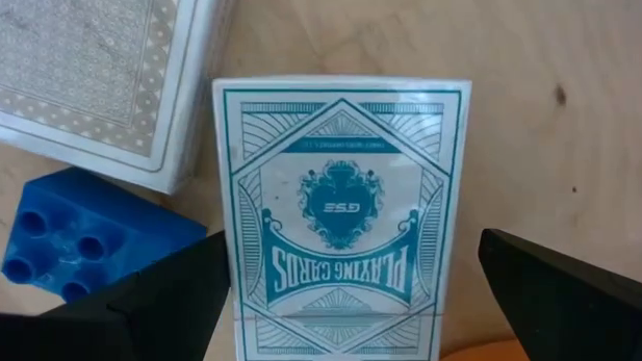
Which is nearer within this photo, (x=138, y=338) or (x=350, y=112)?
(x=138, y=338)

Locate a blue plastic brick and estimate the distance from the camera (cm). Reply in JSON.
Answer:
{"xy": [83, 246], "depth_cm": 9.6}

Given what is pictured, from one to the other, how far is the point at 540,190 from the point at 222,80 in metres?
0.106

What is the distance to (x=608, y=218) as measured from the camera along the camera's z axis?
0.375 ft

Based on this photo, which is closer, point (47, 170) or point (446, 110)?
point (446, 110)

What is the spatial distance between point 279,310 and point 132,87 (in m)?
0.073

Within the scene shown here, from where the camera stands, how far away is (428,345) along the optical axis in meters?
0.104

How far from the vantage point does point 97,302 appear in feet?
0.201

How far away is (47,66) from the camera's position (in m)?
0.084

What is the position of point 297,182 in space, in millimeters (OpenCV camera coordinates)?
(-6, 1, 89)

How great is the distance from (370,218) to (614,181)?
8.8 cm

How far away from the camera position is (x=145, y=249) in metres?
0.099

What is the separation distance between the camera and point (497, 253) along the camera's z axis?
95mm

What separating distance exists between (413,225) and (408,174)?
1.5 cm

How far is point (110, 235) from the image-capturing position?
0.318 feet

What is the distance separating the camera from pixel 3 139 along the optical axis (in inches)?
3.50

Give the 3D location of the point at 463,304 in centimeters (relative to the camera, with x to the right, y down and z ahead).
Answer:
(5.3, 4.6, 12.3)
